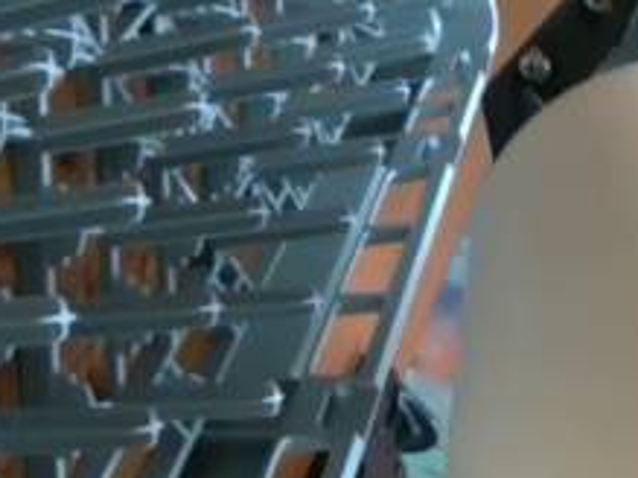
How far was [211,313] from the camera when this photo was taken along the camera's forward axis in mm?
347

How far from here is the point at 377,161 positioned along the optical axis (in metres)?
0.507

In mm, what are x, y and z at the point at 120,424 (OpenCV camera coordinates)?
(-63, 60, 321)

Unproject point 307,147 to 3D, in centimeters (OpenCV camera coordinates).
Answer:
(-0.5, -4.8, 50.2)

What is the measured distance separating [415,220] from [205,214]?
0.127 metres

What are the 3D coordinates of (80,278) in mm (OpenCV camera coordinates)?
(-99, 16, 418)

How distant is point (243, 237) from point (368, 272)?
0.214 ft

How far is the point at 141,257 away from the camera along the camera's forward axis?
451 millimetres

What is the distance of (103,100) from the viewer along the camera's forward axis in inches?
16.83

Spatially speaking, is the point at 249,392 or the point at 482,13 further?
the point at 482,13

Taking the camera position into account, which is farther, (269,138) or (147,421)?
(269,138)

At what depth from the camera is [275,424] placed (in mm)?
438

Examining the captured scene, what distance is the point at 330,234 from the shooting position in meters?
0.475

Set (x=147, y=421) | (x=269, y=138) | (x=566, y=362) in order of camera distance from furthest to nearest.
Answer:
(x=269, y=138), (x=147, y=421), (x=566, y=362)

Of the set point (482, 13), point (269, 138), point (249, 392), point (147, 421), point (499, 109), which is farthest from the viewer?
point (482, 13)

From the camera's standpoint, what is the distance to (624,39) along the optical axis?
160mm

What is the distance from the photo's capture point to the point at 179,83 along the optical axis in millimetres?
452

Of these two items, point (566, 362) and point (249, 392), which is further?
point (249, 392)

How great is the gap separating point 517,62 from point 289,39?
343mm

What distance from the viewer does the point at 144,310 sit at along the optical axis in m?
0.364

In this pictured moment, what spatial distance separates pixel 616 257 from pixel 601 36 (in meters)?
0.094

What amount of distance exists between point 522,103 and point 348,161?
0.321 meters
